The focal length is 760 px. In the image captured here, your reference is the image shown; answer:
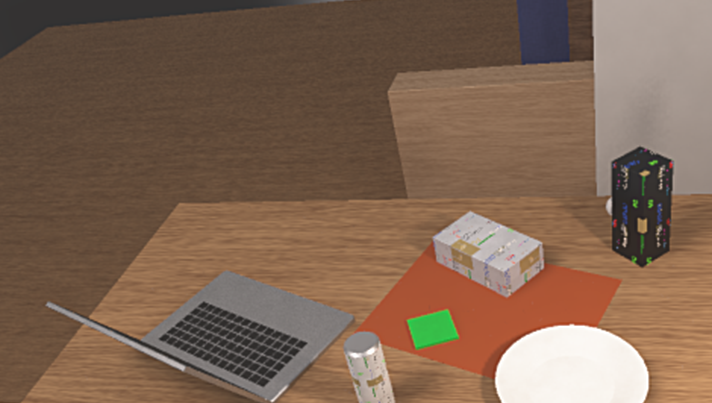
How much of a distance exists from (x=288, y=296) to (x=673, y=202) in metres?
0.753

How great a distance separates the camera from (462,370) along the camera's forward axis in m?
1.172

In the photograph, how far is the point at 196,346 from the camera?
133.8cm

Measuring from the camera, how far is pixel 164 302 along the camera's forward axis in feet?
4.880

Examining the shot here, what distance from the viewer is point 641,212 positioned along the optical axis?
1.228 meters

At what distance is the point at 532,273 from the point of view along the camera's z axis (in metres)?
1.320

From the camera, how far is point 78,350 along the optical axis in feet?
4.643

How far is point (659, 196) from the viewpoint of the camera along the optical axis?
1228 mm

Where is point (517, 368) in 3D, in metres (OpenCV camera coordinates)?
(0.245, 0.255, 1.133)

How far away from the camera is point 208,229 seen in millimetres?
1681

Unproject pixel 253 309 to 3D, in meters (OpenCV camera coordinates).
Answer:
(-0.186, 0.198, 1.391)

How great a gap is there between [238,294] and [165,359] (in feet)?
1.274

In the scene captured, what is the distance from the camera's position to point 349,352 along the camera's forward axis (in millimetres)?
1067

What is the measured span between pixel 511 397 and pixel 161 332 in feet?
2.151

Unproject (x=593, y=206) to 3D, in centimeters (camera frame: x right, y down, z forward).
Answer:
(46.4, 1.0, 146.4)
